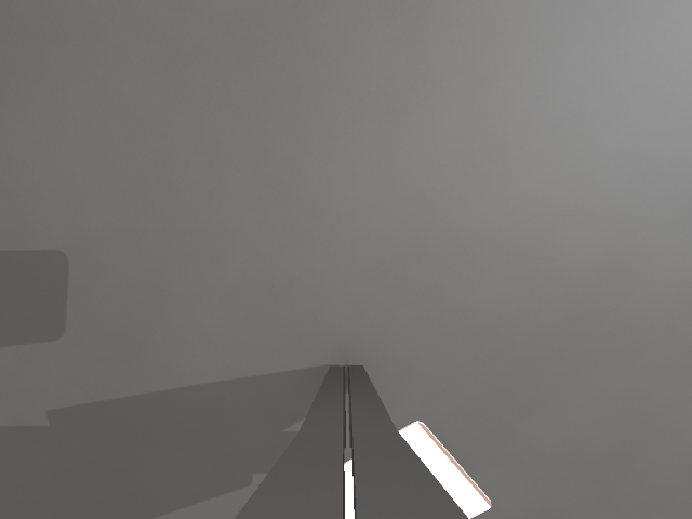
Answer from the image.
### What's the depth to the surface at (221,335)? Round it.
In camera coordinates, the surface at (221,335) has a depth of 13 cm.

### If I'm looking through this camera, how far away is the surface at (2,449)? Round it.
In camera coordinates, the surface at (2,449) has a depth of 15 cm.

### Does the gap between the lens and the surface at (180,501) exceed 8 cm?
yes

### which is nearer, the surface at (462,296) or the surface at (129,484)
Measured from the camera, the closer of the surface at (462,296) and the surface at (129,484) is the surface at (462,296).

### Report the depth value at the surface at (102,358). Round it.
Seen from the camera, the surface at (102,358) lies at a depth of 13 cm.

